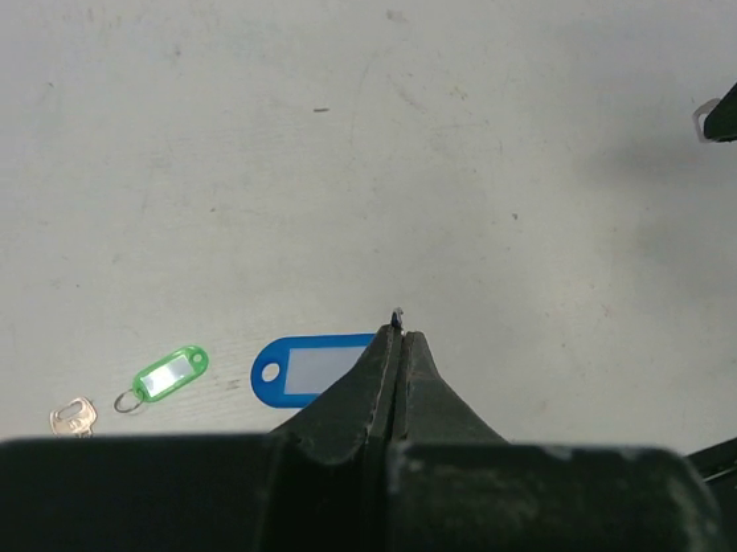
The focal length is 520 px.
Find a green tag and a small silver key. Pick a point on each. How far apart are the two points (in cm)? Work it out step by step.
Green tag: pixel (180, 367), depth ≈ 34.4 cm
Small silver key: pixel (74, 418), depth ≈ 32.2 cm
Offset in the image plane ≈ 6.4 cm
Depth offset = 34.4 − 32.2 = 2.2 cm
Total distance = √(offset in the image plane² + depth offset²) = √(6.4² + 2.2²) = 6.8 cm
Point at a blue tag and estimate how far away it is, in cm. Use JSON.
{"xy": [295, 367], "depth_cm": 35.9}
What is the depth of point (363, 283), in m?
0.389
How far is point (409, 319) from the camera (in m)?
0.388
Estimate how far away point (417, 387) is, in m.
0.099
